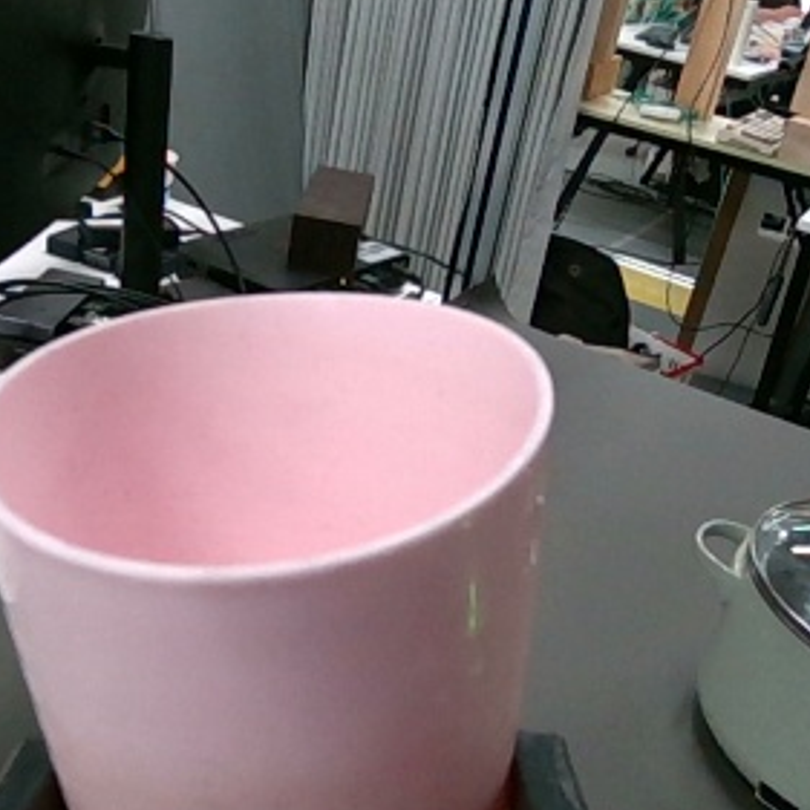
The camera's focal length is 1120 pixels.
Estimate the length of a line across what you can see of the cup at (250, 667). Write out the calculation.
True size ≈ 5.7 cm
Opposite edges: (19, 646), (519, 692)
Apparent size = √((519 - 19)² + (692 - 646)²) = 502 px
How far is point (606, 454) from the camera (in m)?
1.14
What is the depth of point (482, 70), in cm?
248.0
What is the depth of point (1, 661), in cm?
73.6
